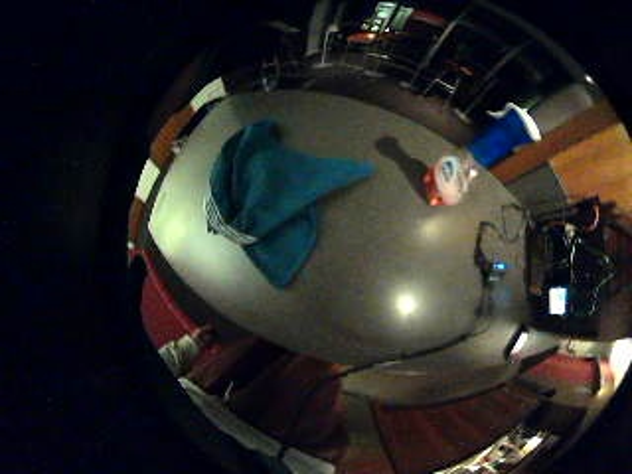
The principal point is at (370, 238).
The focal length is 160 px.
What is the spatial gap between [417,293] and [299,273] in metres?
0.238

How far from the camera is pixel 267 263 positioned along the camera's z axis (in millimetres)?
263

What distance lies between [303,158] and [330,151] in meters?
0.070

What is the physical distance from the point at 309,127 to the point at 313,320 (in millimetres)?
452

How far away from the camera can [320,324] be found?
26.8 cm

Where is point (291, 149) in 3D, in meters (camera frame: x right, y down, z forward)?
(-0.187, -0.213, 0.314)

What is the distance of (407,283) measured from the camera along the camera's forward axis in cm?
31.5

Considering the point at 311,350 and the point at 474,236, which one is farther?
the point at 474,236

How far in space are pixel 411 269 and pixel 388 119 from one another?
419 millimetres

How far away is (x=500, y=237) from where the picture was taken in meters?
0.401

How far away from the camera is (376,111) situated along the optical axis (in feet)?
1.272

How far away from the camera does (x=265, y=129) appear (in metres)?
0.273

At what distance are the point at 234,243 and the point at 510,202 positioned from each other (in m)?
0.843

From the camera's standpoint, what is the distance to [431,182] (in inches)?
12.64

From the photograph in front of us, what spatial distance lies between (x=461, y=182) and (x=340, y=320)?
0.343 metres

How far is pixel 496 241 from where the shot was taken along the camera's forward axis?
39.4cm

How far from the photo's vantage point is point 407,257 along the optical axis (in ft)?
1.066

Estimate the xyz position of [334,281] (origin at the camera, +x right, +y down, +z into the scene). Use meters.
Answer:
(-0.066, 0.078, 0.289)

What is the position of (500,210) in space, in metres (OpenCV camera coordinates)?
(0.435, -0.096, 0.421)

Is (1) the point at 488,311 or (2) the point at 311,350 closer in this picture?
(2) the point at 311,350
